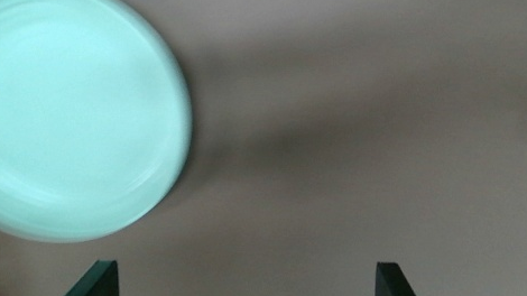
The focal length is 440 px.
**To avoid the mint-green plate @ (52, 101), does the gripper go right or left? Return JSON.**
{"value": "right"}

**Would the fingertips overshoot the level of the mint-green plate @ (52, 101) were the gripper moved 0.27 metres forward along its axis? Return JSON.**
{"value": true}

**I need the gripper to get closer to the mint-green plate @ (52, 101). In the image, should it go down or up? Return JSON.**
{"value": "up"}

